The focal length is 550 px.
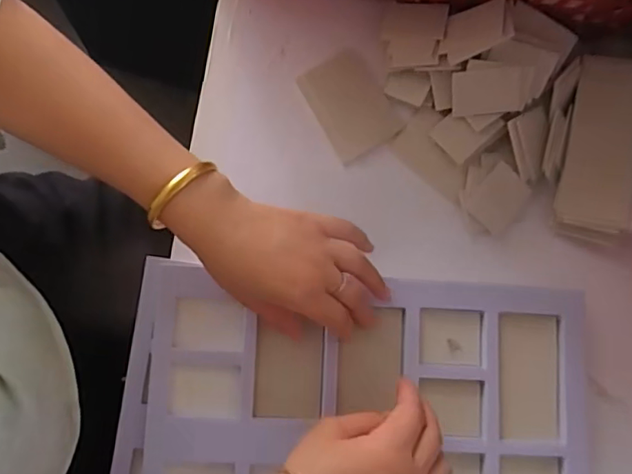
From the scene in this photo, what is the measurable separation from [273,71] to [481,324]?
27.9 cm

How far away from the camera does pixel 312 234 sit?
1.295 feet

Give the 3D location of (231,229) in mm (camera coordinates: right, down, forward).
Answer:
(-56, -5, 365)

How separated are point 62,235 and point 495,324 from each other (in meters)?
0.370

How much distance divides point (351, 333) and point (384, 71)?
0.227 meters

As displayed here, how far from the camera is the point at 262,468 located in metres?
0.417

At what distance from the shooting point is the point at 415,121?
487 mm

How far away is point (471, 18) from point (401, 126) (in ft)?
0.336

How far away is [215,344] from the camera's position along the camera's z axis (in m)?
0.429

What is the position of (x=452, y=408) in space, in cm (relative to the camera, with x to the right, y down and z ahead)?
(10.8, 13.6, 44.5)

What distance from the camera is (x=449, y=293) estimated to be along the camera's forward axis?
458 mm

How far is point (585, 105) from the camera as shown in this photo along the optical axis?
1.594ft

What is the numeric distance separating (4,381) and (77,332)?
8.5 cm

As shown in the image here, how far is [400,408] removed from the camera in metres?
0.371

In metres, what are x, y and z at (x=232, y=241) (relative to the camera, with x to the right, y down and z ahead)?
(-0.056, 0.003, 0.367)

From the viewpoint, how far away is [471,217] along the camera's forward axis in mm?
483

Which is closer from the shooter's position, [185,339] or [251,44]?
[185,339]

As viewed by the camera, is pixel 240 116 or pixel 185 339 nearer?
pixel 185 339

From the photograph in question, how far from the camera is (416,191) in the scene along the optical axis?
48.4 centimetres

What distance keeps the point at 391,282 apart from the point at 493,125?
164 millimetres
